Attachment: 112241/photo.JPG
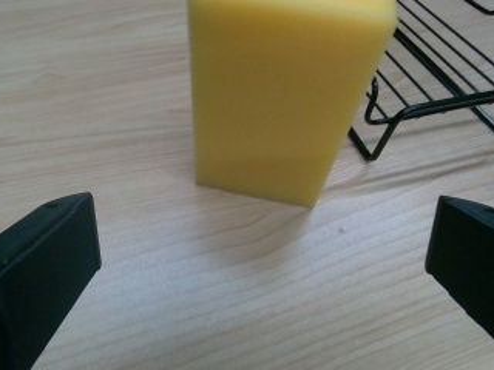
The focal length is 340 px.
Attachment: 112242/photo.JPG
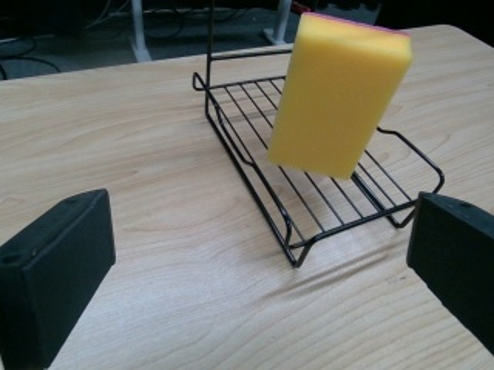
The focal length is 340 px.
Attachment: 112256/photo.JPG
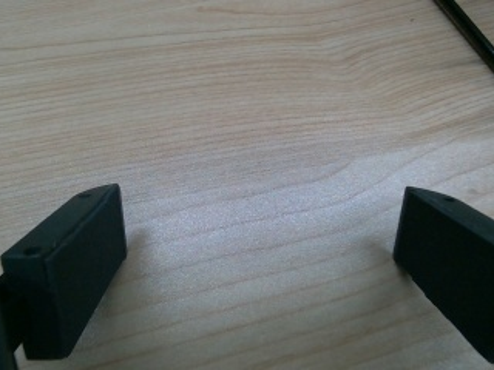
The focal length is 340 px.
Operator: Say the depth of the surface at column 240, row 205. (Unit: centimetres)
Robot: Around 11.0 cm.
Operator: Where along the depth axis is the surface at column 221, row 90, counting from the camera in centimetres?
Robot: Around 13.2 cm.
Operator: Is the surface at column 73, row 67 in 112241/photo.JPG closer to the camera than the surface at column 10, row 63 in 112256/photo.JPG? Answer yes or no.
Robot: No.
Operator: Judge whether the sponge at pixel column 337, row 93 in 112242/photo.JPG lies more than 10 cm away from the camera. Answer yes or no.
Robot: Yes.
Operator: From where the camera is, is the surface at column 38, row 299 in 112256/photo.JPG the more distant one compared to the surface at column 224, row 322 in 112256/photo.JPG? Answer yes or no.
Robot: No.
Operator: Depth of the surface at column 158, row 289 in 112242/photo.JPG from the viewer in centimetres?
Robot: Around 23.2 cm.
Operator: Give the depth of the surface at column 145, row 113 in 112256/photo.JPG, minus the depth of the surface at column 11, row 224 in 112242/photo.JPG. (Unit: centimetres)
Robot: -11.9 cm.
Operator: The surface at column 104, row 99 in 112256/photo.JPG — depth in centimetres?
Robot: Around 12.7 cm.
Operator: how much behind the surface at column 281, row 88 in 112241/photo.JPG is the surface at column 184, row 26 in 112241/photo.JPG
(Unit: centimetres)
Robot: Around 15.7 cm.
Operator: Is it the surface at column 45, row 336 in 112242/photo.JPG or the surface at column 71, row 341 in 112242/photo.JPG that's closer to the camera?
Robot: The surface at column 45, row 336 in 112242/photo.JPG.
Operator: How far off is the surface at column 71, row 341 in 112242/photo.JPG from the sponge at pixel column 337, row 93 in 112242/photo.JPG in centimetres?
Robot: Around 23.0 cm.
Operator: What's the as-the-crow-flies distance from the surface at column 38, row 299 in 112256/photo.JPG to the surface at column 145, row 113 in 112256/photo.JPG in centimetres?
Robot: Around 8.2 cm.
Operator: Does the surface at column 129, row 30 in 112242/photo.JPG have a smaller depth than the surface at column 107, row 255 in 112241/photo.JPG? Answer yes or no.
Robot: No.
